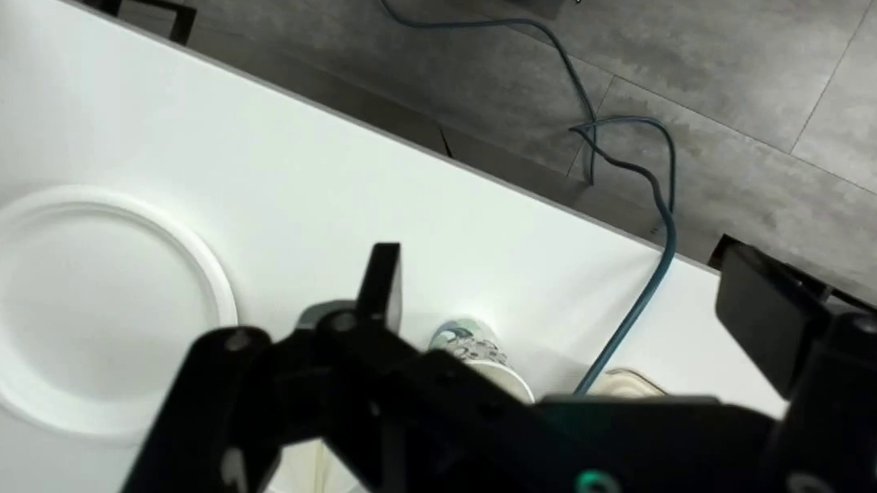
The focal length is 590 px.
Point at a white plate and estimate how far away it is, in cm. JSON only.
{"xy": [89, 286], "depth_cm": 49.3}
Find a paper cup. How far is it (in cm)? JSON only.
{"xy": [462, 336], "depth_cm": 46.3}
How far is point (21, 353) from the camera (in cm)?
50.1
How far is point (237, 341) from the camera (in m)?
0.11
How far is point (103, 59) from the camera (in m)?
0.46
